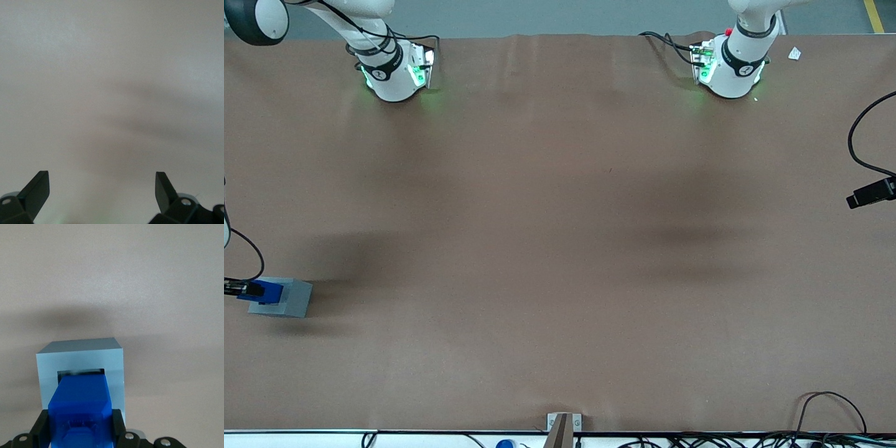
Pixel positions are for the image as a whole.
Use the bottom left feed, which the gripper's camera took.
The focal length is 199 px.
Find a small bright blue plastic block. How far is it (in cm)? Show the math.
Location: (80, 413)
Endpoints: (49, 419), (112, 414)
Size in the image = √((112 - 49)² + (419 - 414)²) = 63 px
Physical size ≈ 4.5 cm
Distance from the camera = focal length × physical size / size in the image = 199 × 4.5 / 63 = 14.2 cm
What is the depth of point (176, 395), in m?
0.301
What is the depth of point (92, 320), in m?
0.280
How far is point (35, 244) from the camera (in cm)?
26.2
